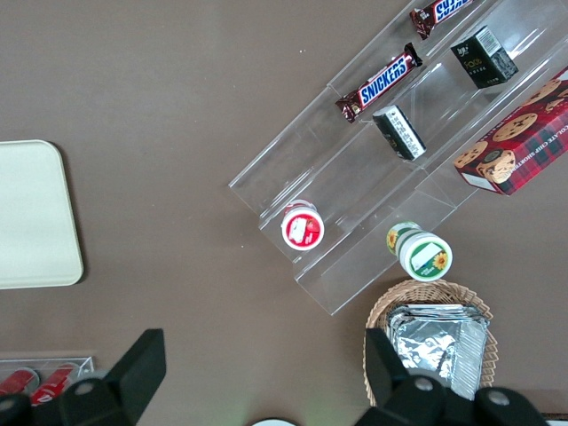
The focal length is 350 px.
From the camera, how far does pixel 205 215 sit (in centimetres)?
61.2

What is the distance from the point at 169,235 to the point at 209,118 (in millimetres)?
216

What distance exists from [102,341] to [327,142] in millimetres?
558

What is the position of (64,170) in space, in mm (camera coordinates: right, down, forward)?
(-374, -66, 590)

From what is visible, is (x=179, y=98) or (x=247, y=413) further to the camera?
(x=247, y=413)

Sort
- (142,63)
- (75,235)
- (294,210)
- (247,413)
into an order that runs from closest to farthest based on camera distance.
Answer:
(294,210) → (142,63) → (75,235) → (247,413)

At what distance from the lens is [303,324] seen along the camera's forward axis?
0.658 metres

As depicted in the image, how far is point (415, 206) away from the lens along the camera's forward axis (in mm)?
506

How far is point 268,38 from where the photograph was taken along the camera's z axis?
1.797 feet

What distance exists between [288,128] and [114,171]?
0.302 metres

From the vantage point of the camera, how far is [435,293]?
0.621m

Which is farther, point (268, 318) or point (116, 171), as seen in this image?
point (268, 318)

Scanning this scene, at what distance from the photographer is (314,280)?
57.7 cm

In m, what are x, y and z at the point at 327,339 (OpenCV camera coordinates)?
(0.073, 0.244, 0.666)

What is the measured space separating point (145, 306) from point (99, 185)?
23.3cm

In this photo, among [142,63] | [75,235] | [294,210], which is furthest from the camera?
[75,235]

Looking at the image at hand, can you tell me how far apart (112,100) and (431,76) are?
1.668 ft

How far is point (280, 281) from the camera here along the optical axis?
2.098 feet

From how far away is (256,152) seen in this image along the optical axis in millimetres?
588

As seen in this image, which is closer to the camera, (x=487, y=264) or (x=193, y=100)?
(x=193, y=100)

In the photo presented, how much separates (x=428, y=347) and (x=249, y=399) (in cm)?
35.6

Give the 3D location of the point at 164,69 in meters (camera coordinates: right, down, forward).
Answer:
(-0.197, -0.222, 0.558)

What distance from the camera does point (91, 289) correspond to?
64.5cm
